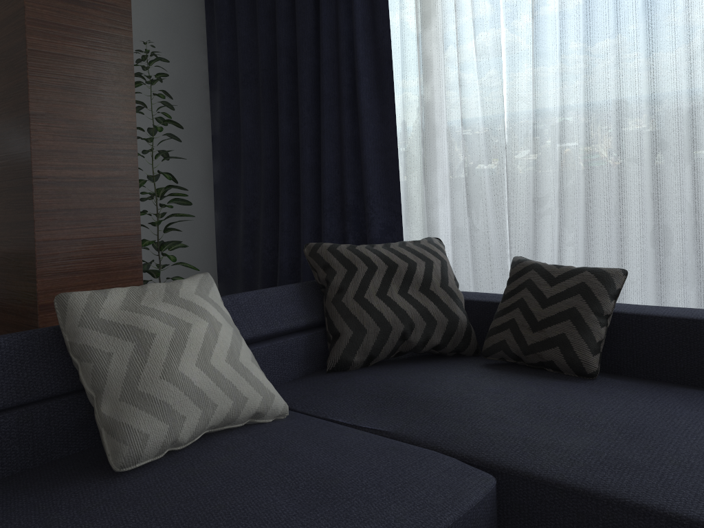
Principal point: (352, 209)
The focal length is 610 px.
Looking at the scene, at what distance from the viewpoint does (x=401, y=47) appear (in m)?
3.27

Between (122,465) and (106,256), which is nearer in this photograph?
(122,465)

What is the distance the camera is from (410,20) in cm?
327

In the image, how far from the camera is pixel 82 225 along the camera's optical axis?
2.52 m

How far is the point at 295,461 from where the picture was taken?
4.38ft

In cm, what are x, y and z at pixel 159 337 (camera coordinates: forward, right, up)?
(147, -47, -31)

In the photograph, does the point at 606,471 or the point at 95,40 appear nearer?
the point at 606,471

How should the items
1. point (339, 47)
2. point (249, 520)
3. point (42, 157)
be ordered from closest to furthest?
point (249, 520)
point (42, 157)
point (339, 47)

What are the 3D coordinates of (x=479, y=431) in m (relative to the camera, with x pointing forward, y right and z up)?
(1.47, 0.31, -0.54)

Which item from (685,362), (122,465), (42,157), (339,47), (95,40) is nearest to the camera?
(122,465)

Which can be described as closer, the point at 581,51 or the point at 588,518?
the point at 588,518

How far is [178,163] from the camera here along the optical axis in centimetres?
408

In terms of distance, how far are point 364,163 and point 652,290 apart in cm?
157

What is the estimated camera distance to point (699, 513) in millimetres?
1093

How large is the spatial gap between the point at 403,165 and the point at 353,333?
1.42 m

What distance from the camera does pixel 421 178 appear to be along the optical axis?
327 cm

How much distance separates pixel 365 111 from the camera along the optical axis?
335 centimetres

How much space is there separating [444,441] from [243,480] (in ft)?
1.61

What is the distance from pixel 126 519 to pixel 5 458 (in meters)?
0.44

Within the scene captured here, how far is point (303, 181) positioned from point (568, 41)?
167 centimetres

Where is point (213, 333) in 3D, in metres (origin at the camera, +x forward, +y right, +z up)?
(1.58, -0.36, -0.32)

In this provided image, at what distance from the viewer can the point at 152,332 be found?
1472mm

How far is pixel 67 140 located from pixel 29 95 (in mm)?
222
